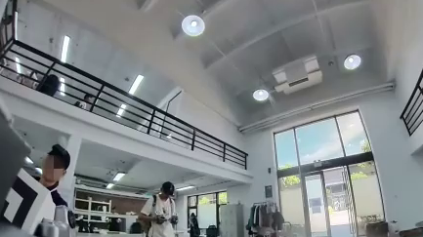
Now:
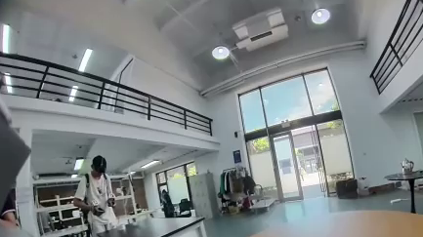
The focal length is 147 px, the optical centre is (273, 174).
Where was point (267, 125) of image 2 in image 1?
[299, 163]
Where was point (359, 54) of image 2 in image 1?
[388, 95]
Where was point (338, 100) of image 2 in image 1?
[369, 141]
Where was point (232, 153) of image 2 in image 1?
[264, 188]
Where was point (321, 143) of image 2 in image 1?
[352, 183]
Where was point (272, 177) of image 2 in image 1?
[301, 215]
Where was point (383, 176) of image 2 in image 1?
[414, 222]
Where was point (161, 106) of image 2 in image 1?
[203, 138]
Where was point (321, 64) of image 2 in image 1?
[353, 107]
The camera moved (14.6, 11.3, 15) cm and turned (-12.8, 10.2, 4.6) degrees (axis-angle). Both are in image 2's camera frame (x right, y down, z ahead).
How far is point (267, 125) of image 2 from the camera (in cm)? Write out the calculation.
Same point in image 1: (299, 163)
Lens distortion: small
With the camera's turn undone = (299, 163) rotated by (12.8, -10.2, -4.6) degrees = (271, 128)
Shift in x = 271 − 267 = 4 px, too small to triangulate
Depth ≈ 463.3 cm
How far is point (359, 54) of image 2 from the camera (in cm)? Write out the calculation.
Same point in image 1: (388, 95)
Lens distortion: too large to triangulate
Depth ≈ 344.6 cm
